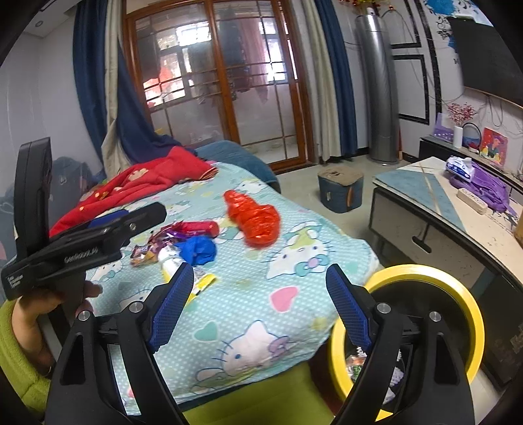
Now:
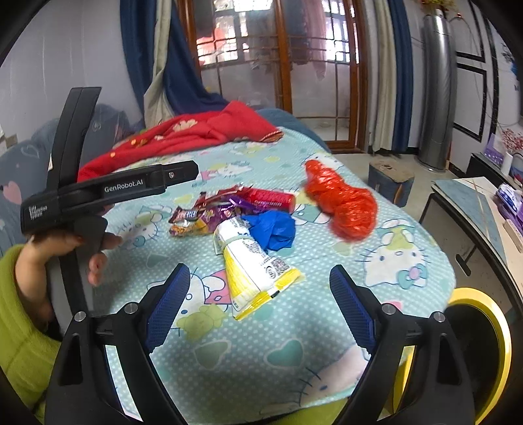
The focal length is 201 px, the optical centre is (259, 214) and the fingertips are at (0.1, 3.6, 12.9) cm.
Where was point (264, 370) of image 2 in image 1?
[192, 344]
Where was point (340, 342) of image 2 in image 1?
[244, 321]
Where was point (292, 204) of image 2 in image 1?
[215, 228]
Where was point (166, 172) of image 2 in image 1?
[126, 225]
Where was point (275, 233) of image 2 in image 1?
[199, 251]
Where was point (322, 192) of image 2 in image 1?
[237, 214]
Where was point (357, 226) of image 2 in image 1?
[258, 235]
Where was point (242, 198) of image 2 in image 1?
[176, 231]
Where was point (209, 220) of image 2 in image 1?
[155, 250]
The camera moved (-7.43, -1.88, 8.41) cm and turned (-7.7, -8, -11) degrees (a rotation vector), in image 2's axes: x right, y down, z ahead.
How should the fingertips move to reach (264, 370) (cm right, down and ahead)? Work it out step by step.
In image 1: (192, 344)
Lens distortion: too large to triangulate
Estimated depth ≈ 12.4 cm
Right of the camera ≈ 0.4 cm
Down from the camera ≈ 12.3 cm
From the fingertips = (right, down, depth) - fingertips = (0.4, 12.3, 12.4) - (0.1, 3.6, 12.9) = (0.3, 8.7, -0.5) cm
Is that point where the fingertips would close? no
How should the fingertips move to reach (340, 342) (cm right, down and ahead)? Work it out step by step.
In image 1: (244, 321)
Lens distortion: too large to triangulate
Estimated depth ≈ 13.3 cm
Right of the camera ≈ 6.8 cm
Down from the camera ≈ 10.7 cm
From the fingertips = (right, down, depth) - fingertips = (6.8, 10.7, 13.3) - (0.1, 3.6, 12.9) = (6.7, 7.1, 0.4) cm
Is that point where the fingertips would close? no
